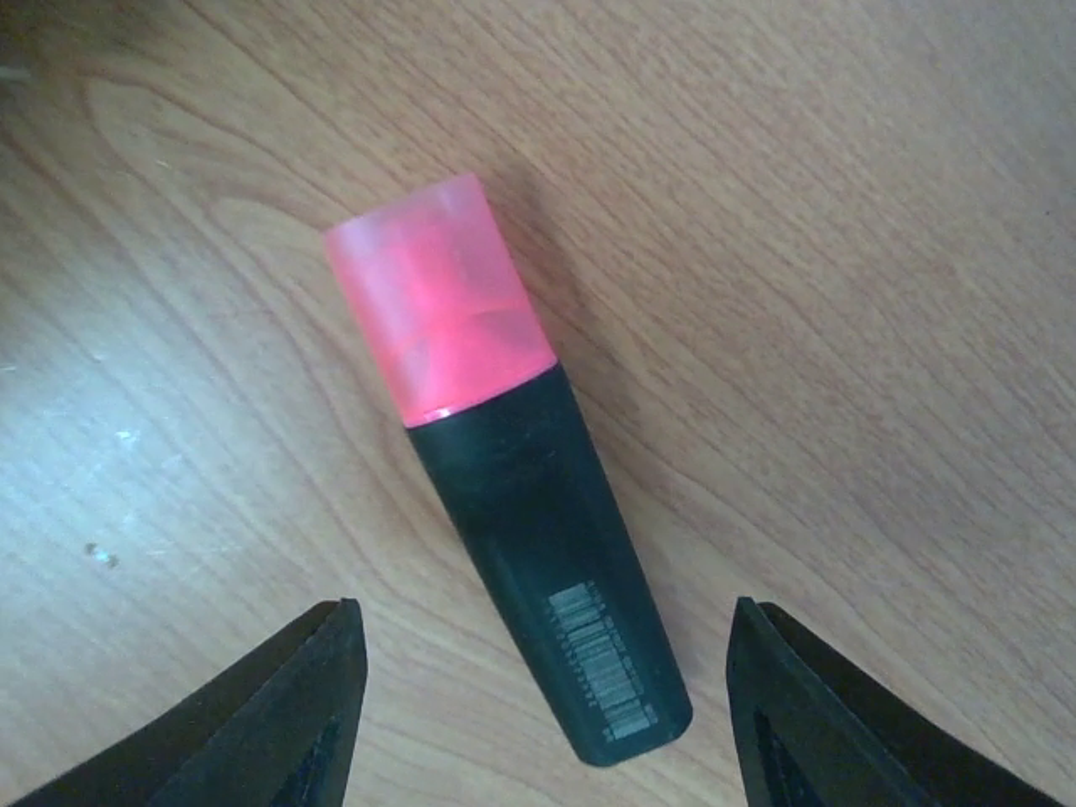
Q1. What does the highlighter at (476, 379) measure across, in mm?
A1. 26 mm.

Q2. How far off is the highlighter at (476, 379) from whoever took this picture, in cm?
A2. 10.1 cm.

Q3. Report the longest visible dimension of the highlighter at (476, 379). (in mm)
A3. 103 mm.

